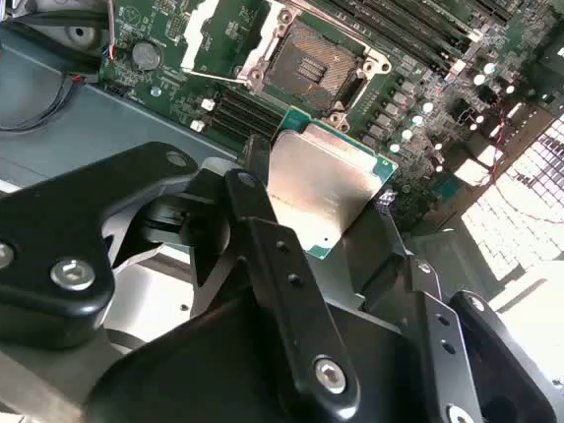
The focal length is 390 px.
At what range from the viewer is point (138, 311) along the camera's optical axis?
1.306 ft

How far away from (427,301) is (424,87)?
246mm

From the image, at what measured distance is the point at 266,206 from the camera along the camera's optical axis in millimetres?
104

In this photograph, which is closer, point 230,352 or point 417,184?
point 230,352

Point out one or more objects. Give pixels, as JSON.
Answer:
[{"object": "cpu cover", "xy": [203, 24]}]

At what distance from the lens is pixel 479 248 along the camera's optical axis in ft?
0.95

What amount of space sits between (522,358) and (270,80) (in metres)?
0.25

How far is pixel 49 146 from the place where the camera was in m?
0.23

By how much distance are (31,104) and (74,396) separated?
0.26m

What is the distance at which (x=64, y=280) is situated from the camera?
0.199 feet

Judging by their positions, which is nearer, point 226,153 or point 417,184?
point 226,153

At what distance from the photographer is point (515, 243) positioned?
0.864 feet

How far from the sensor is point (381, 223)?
144 millimetres

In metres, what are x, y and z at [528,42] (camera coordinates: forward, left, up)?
(0.278, -0.178, 0.122)

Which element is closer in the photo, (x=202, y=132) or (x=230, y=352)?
(x=230, y=352)

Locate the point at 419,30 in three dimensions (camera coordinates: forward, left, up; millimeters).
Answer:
(272, -97, 128)

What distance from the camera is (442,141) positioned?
322 mm

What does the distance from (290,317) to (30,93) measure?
0.895 feet
